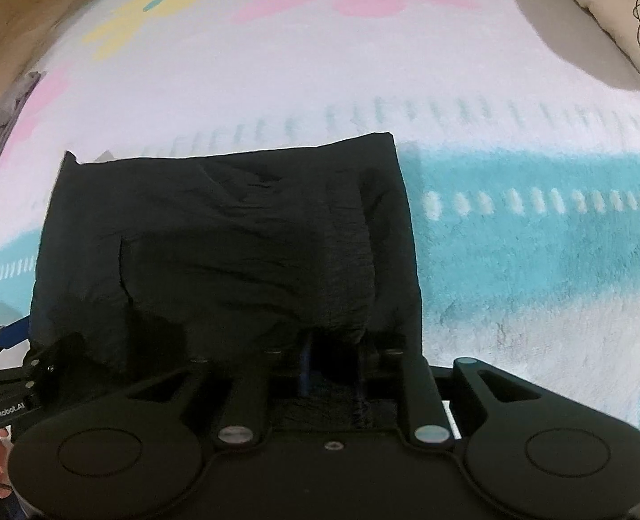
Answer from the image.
I'm trying to figure out if the pants @ 225,235 or point 548,14 is closer to the camera. Which? -> the pants @ 225,235
Find the depth of point 445,38. (in mm) -> roughly 232 mm
How far is point 130,281 beyond point 299,295 as seen from the camera in mm? -> roughly 29 mm
At what distance from the camera does point 604,329 appear in mm? -> roughly 139 mm
From this vantage point, how far off is point 445,232 in mm? -> roughly 179 mm
What's the distance from my viewpoint to point 505,208 in mm? -> roughly 176 mm
Distance of the pants @ 225,235 relative to point 445,38 in mm? -> roughly 252 mm
